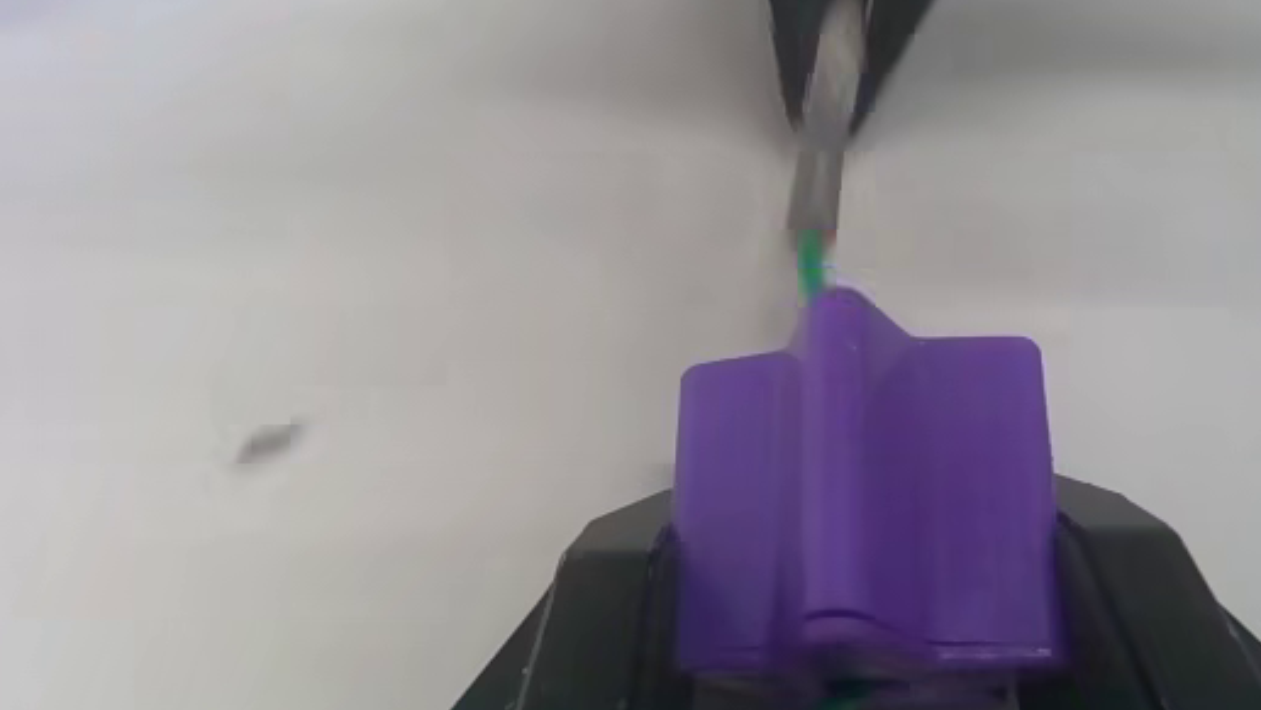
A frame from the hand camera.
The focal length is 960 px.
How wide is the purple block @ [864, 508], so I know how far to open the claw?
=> 32mm.
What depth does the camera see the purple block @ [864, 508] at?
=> 72mm.
